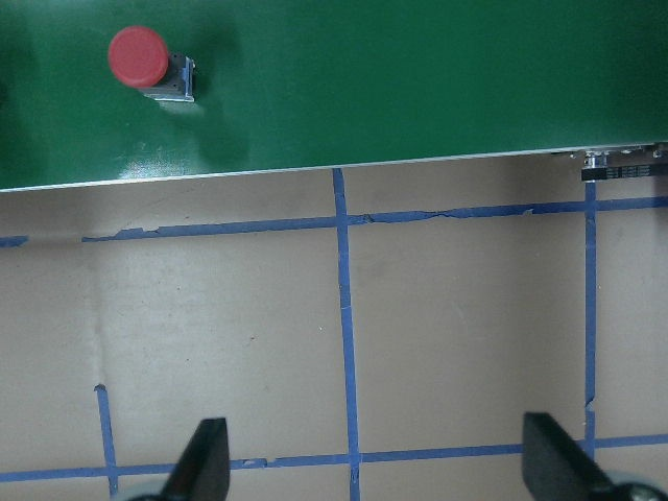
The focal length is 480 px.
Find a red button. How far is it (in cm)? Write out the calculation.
Position in the image: (138, 54)
Edges: (138, 26), (138, 87)
Size in pixels = 87 - 26 = 61 px
Physical size ≈ 3.8 cm
Distance = focal length * physical size / size in pixels = 480 * 3.8 / 61 = 29.9 cm
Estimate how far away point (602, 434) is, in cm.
48.5
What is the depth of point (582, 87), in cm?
37.8
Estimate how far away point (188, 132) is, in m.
0.379
